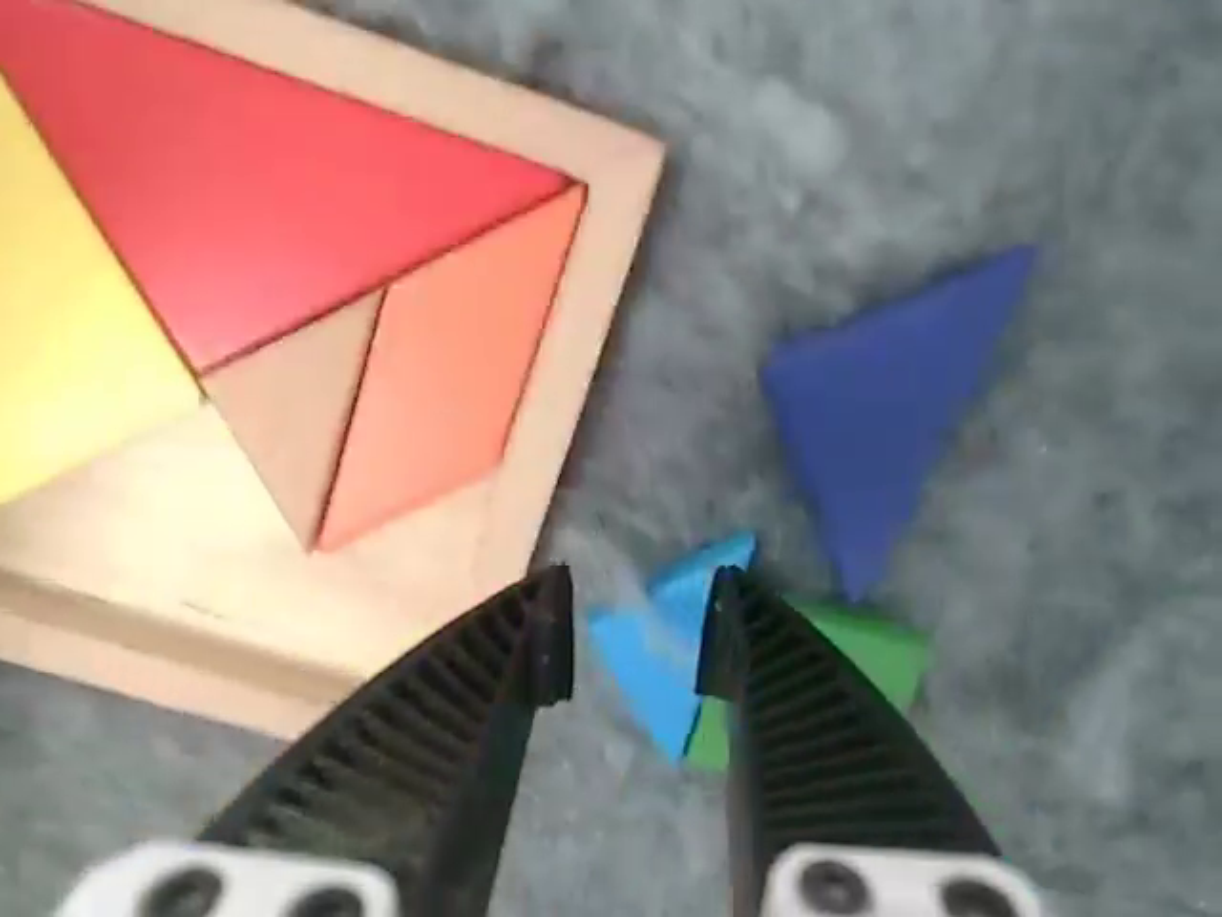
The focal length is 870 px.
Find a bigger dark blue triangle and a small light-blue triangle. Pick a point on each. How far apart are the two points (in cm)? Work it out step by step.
Bigger dark blue triangle: pixel (867, 396), depth: about 14.3 cm
Small light-blue triangle: pixel (646, 648), depth: about 15.6 cm
Difference in the image plane: about 5.7 cm
Depth difference = 15.6 - 14.3 = 1.3 cm
Total distance = sqrt(difference in the image plane^2 + depth difference^2) = sqrt(5.7^2 + 1.3^2) = 5.8 cm
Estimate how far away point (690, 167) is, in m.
0.14
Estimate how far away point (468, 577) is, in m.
0.16
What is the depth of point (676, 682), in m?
0.16
